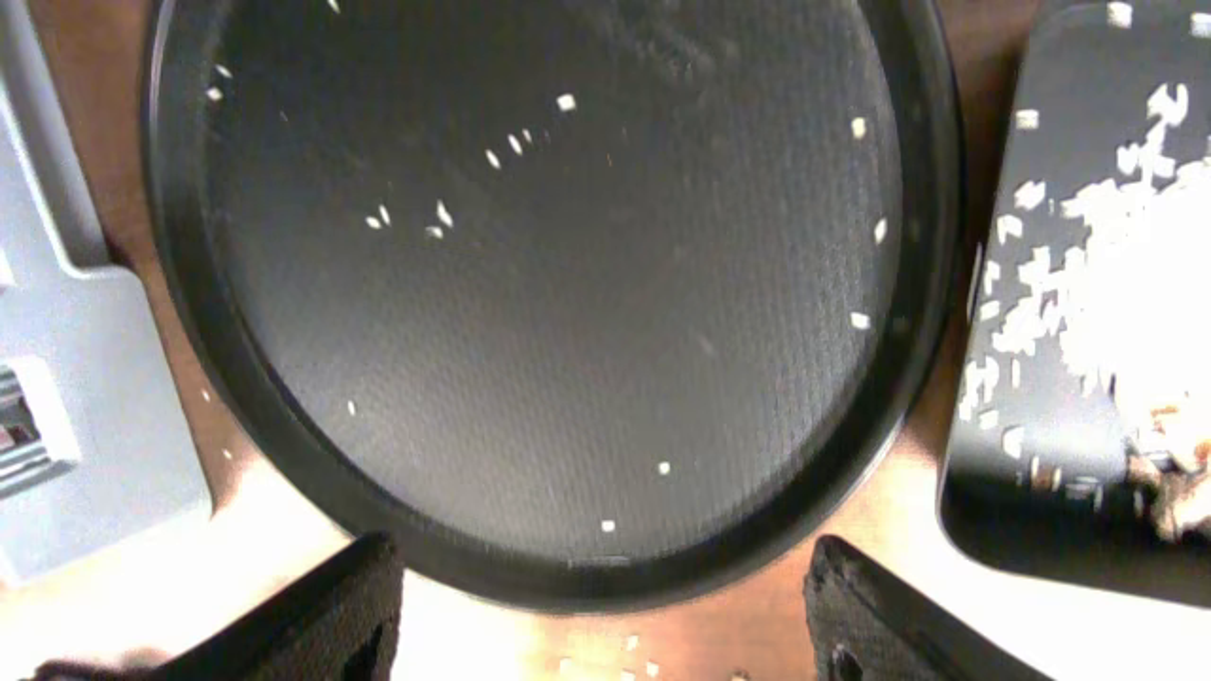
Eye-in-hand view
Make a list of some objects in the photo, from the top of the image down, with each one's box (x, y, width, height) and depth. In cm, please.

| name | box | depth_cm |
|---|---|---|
| gray plastic device | [0, 0, 212, 586] | 33.5 |
| black rectangular tray | [939, 0, 272, 607] | 22.7 |

